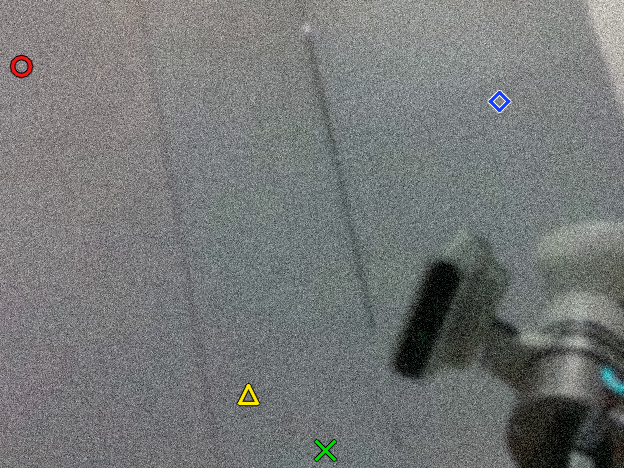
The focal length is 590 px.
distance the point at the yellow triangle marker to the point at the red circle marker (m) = 0.359
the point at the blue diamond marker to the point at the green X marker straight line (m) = 0.516
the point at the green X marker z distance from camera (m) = 0.710
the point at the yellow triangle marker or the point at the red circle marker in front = point at the red circle marker
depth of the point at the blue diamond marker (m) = 0.822
